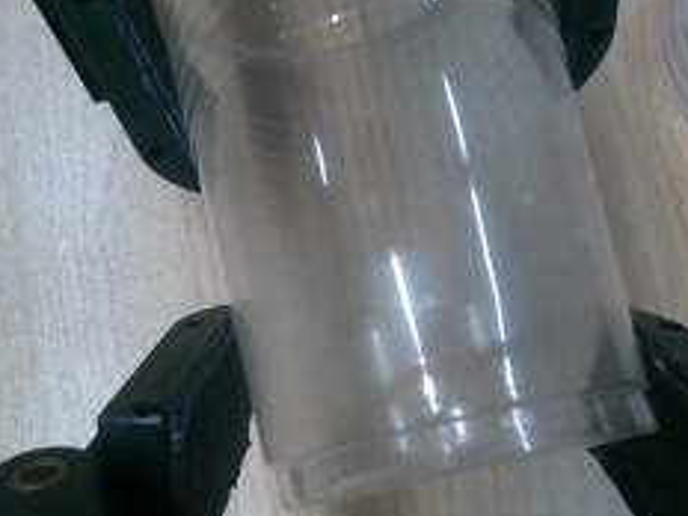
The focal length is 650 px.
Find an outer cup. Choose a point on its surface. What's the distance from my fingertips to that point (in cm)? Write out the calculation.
Where the fingertips would meet: at (408, 359), depth ~ 11.2 cm
Outer cup: at (398, 188), depth ~ 7.0 cm
Forward = object depth - fingertip depth = 7.0 - 11.2 = -4.2 cm
Right of the fingertips ~ -0.4 cm
Down from the fingertips ~ -2.1 cm
Straight-line distance = sqrt(forward**2 + right**2 + down**2) = sqrt((-4.2)**2 + (-0.4)**2 + (-2.1)**2) = 4.7 cm
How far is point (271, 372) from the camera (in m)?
0.084
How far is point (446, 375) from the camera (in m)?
0.076
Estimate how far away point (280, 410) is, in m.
0.091
